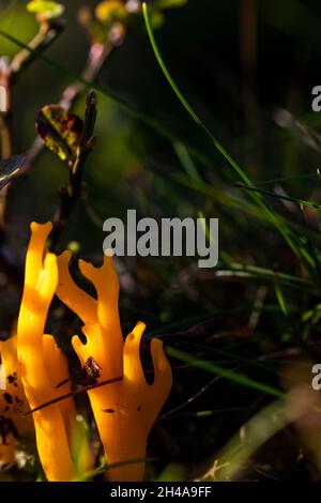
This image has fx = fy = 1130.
Work out how far the small plant stem at pixel (x=76, y=172) is from the camera's viewpoint. [millimeters]
244 millimeters

What's the distance from my viewpoint to the twig at pixel (x=74, y=394) (millimeters)?
221 millimeters

How far from the camera would you say the green leaf at pixel (x=60, y=131) is (millimeters)?
244 millimeters

